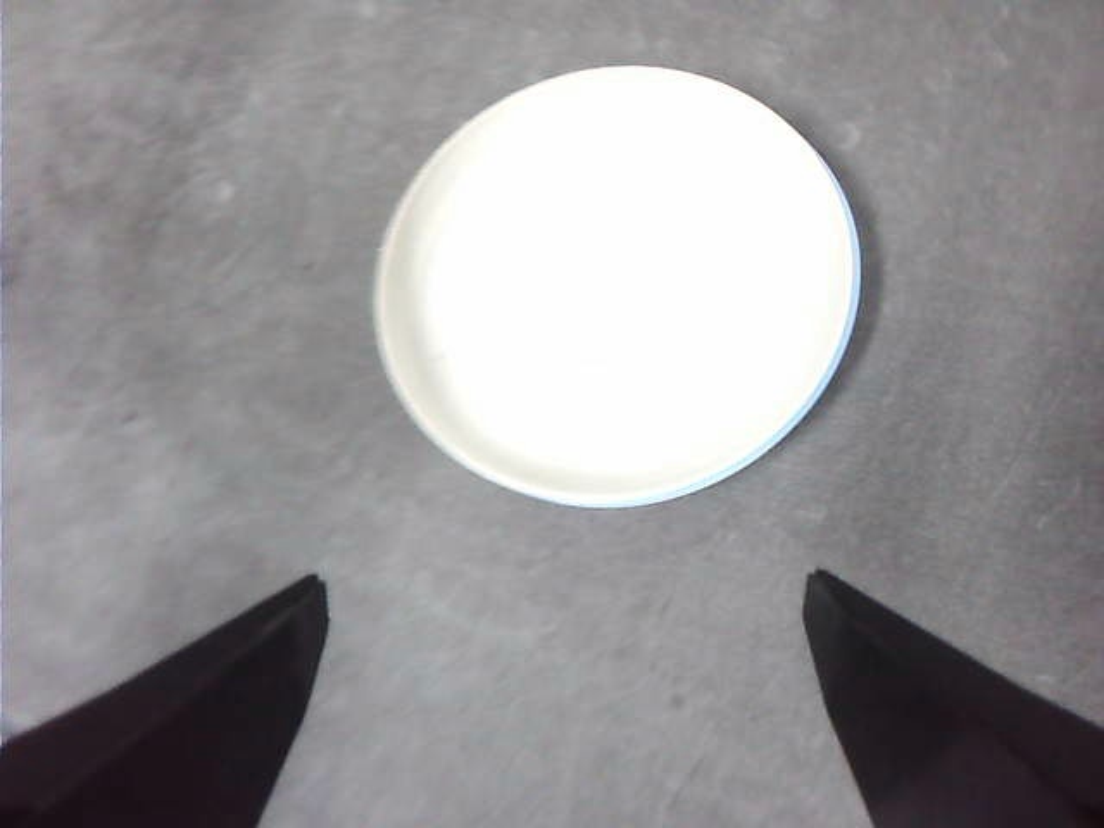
Q1. would the white plate at (620, 282) be more than 10 in across
A1. No.

Q2. Let's figure out how wide the blue plate at (846, 302) is.
A2. ~8.6 in.

